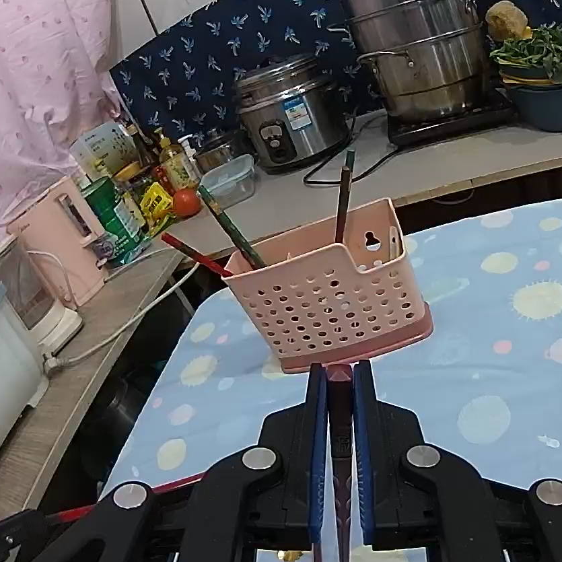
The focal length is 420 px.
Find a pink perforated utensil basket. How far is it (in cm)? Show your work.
Location: (332, 303)
Endpoints: (252, 321), (411, 266)
Size in the image = √((411 − 252)² + (321 − 266)²) = 168 px
True size ≈ 18.2 cm
Depth = focal length × true size ÷ size in the image = 420 × 18.2 ÷ 168 = 45.5 cm
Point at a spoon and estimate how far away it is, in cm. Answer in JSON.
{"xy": [291, 558], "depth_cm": 28.9}
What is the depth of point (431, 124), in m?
0.82
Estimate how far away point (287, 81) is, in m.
0.90
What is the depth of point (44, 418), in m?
0.47
